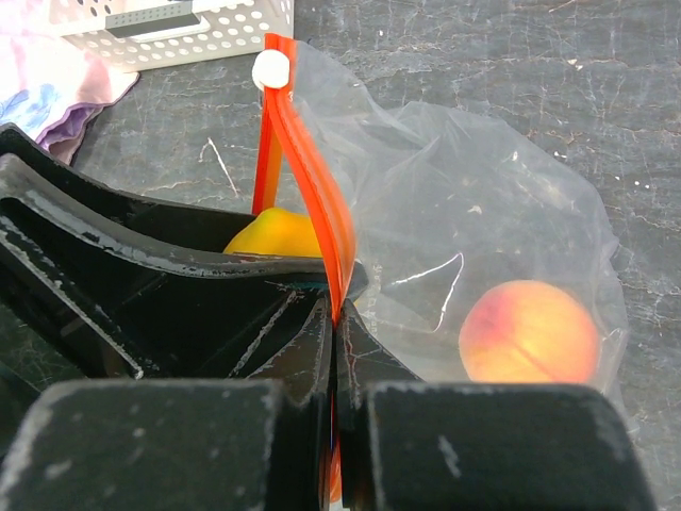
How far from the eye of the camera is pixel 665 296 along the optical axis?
0.296 m

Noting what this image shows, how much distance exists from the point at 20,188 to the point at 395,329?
282 mm

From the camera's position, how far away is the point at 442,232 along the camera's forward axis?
13.22 inches

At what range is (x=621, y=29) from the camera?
32.8 cm

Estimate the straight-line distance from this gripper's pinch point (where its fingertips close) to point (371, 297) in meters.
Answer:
0.190

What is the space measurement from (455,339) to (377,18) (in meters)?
0.291

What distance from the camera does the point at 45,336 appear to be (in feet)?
0.332

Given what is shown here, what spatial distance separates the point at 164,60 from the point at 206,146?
3.85 inches

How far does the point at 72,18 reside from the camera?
17.39 inches

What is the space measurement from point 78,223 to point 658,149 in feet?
1.238

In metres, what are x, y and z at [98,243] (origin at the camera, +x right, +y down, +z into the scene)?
(-0.052, -0.003, 0.089)

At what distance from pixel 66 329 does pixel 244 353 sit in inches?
1.91

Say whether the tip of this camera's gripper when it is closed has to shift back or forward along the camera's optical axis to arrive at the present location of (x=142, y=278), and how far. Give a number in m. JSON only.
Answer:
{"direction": "back", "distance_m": 0.048}

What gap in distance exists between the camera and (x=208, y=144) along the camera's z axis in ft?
1.296

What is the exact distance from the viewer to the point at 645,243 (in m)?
0.303

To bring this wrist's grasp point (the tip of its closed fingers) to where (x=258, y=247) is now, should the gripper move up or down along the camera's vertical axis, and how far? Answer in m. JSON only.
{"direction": "up", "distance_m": 0.021}

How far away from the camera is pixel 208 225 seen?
189 mm

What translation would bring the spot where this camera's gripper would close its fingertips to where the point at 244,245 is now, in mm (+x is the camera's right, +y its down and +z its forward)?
(-38, -22, 21)

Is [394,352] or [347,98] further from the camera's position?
[347,98]

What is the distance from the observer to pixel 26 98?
16.45 inches

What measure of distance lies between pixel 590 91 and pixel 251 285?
0.332m

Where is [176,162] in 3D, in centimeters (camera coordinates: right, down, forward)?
(-15.9, -9.1, 40.0)

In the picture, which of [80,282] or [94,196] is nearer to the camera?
[80,282]

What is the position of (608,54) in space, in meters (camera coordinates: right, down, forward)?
(0.213, -0.161, 0.327)

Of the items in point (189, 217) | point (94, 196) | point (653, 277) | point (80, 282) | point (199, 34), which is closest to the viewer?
point (80, 282)

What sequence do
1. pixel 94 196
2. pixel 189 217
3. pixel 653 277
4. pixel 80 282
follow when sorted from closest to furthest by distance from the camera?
pixel 80 282 → pixel 94 196 → pixel 189 217 → pixel 653 277

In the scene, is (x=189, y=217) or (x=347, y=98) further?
(x=347, y=98)
